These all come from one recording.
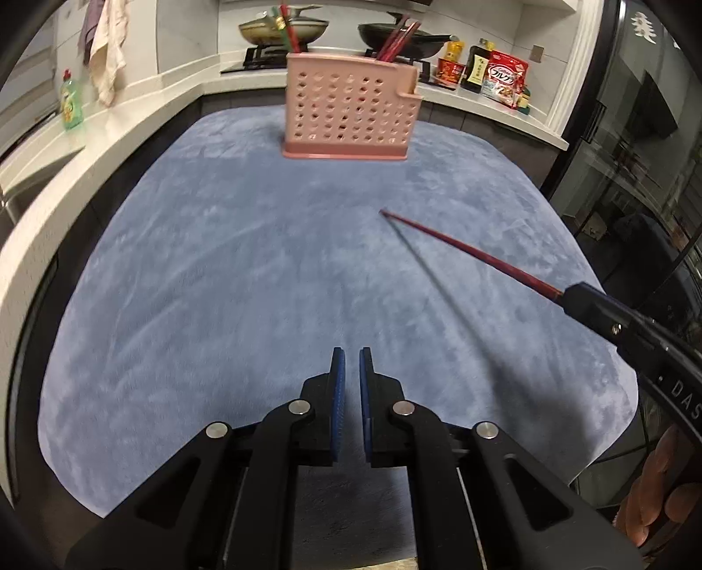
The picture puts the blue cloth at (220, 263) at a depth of 20.8 cm.
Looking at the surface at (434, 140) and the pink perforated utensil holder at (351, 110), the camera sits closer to the pink perforated utensil holder at (351, 110).
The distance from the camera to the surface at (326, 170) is 31.8 cm.
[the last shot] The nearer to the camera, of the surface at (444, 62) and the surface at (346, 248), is the surface at (346, 248).
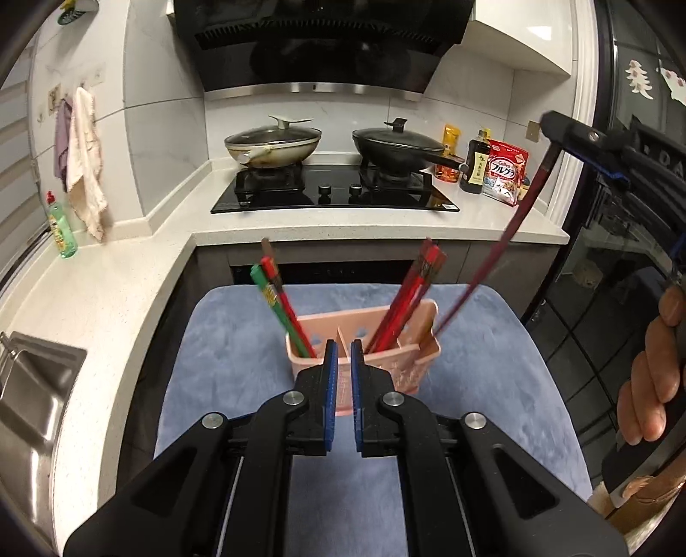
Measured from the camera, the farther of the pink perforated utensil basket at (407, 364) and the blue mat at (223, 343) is the blue mat.
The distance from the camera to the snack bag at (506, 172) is 86.6 cm.
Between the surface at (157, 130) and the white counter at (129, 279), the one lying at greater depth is the surface at (157, 130).
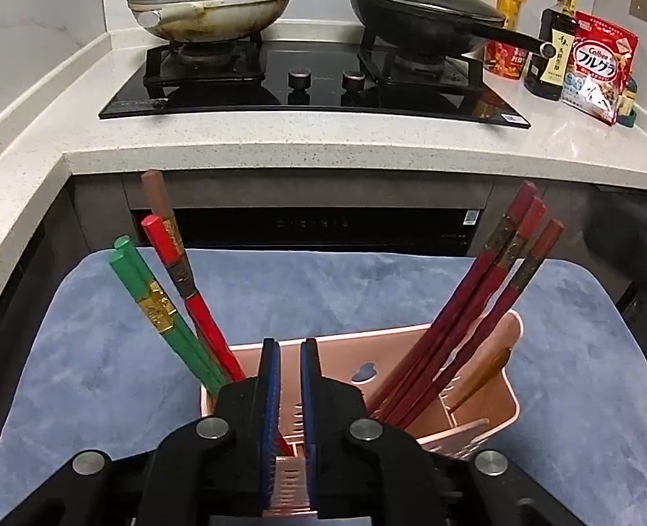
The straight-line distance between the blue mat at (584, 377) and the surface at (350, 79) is 55.2 cm.
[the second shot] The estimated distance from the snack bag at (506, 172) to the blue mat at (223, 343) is 112.4 cm.
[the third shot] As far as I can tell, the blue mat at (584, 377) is 36.1 cm from the camera.
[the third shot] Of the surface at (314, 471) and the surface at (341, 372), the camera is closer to the surface at (314, 471).
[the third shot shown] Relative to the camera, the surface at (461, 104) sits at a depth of 67.2 cm.
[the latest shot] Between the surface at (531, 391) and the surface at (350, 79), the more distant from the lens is the surface at (350, 79).
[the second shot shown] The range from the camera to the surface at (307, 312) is 48.6 cm.
